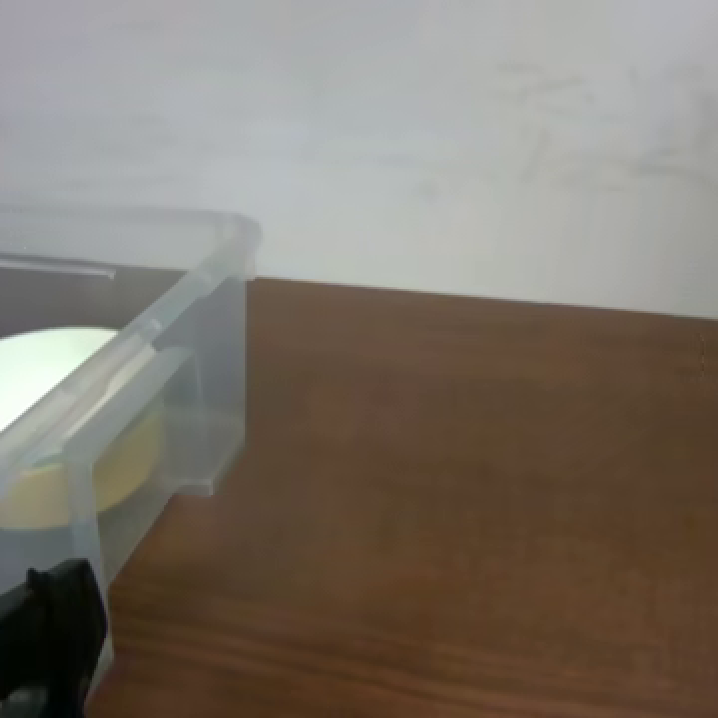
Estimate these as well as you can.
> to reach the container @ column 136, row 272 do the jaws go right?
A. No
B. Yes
A. No
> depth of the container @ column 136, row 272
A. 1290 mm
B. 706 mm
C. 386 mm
C. 386 mm
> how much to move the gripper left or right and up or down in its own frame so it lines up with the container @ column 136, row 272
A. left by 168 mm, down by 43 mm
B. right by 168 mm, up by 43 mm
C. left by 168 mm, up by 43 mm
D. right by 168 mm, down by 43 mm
A. left by 168 mm, down by 43 mm
